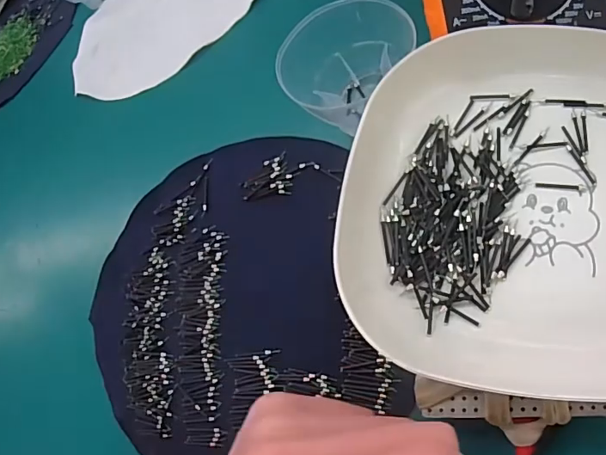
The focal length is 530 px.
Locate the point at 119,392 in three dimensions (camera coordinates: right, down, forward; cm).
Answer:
(-10.8, 8.6, 28.0)

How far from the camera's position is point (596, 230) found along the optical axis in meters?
0.18

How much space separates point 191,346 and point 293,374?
61mm

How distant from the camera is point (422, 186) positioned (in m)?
0.21

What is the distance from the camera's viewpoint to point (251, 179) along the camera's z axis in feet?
0.93

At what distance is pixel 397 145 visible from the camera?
21.4 centimetres

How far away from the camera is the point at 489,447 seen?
0.19 metres

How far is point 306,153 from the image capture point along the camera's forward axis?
0.907ft

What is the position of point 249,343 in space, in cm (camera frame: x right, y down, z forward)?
(-2.7, 5.5, 25.5)

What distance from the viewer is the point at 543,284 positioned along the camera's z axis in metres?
0.18

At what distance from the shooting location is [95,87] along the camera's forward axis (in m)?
0.38

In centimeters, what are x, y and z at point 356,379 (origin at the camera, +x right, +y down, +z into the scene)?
(2.3, 6.8, 23.1)

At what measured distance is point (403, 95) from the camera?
8.38 inches
